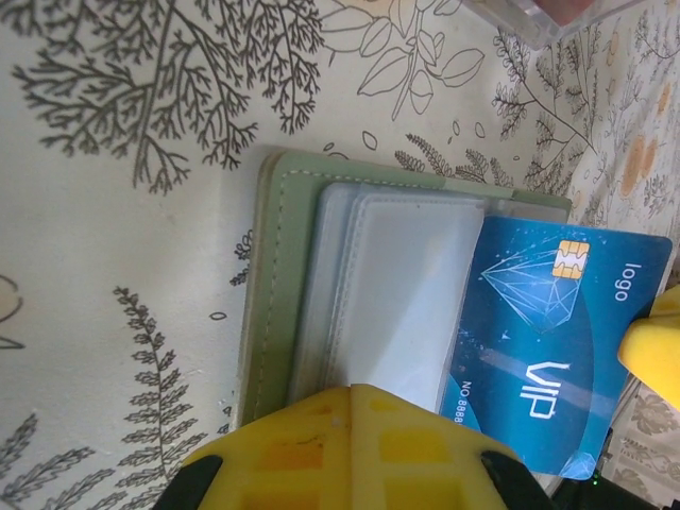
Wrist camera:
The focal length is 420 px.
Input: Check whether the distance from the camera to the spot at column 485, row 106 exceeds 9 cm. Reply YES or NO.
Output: YES
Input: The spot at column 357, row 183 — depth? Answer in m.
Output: 0.086
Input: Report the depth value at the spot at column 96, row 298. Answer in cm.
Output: 6.1
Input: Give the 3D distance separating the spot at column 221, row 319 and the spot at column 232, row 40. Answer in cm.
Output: 4.8
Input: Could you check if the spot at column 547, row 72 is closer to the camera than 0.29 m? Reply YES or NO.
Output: YES
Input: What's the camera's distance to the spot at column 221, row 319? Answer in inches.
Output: 3.0
